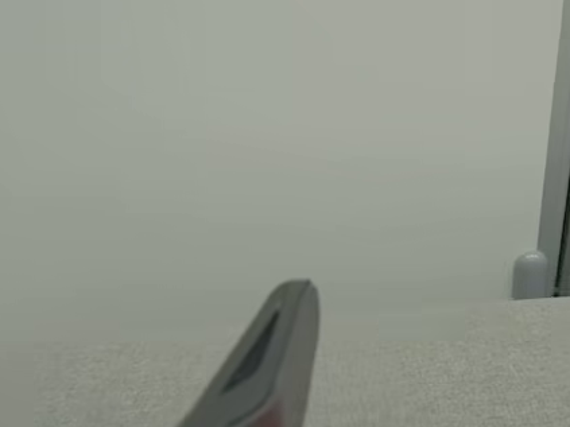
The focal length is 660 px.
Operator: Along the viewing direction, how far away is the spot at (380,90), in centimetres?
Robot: 67cm from the camera.
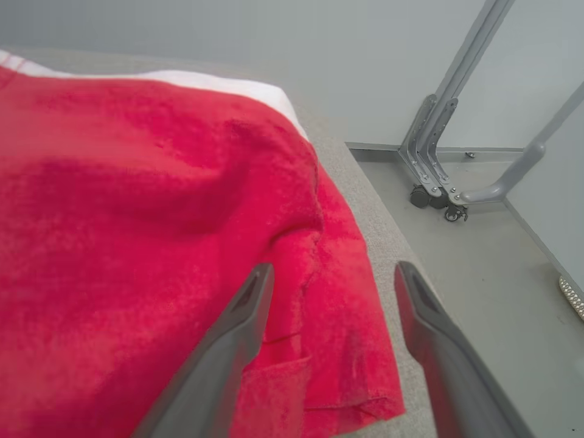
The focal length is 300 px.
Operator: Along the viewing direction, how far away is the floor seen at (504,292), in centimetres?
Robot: 66cm from the camera.
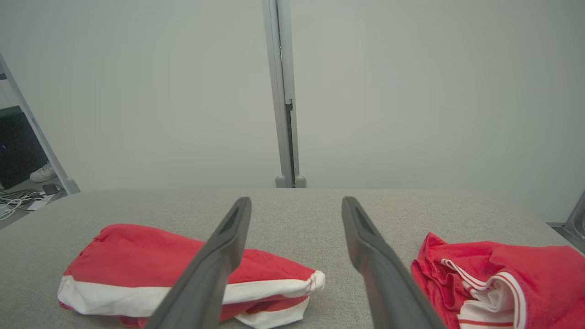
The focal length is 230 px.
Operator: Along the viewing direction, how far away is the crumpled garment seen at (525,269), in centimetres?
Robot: 21cm from the camera.
